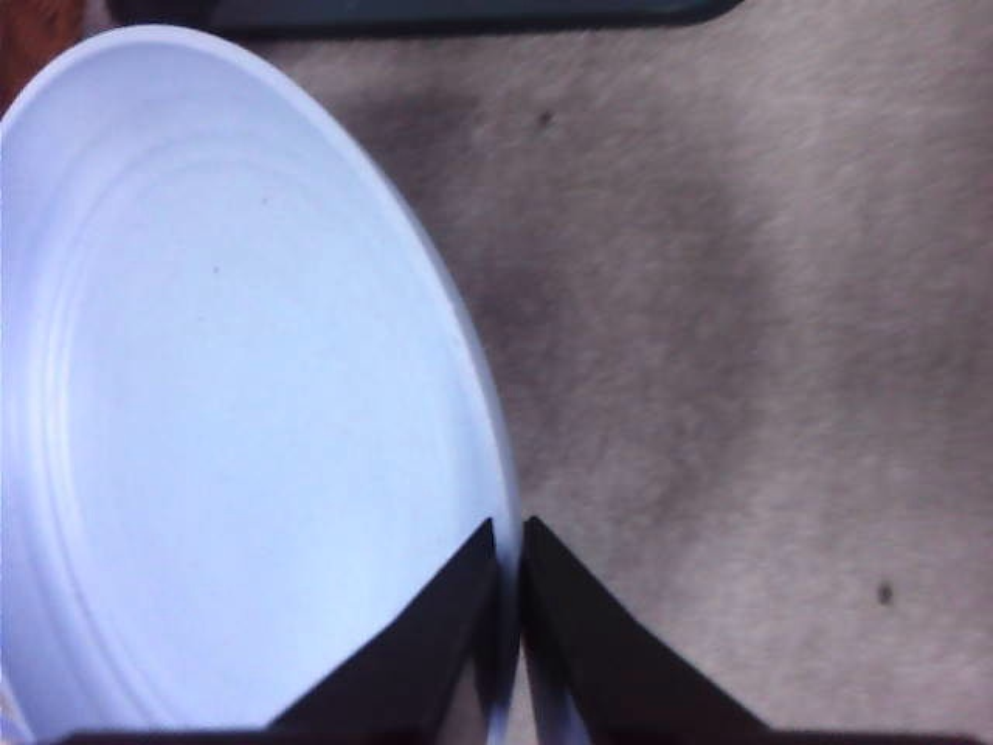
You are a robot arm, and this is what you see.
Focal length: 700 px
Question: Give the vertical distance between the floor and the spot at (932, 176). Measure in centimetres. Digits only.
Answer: 0.0

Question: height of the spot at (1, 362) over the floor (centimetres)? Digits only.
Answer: 6.6

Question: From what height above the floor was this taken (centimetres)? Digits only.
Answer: 20.5

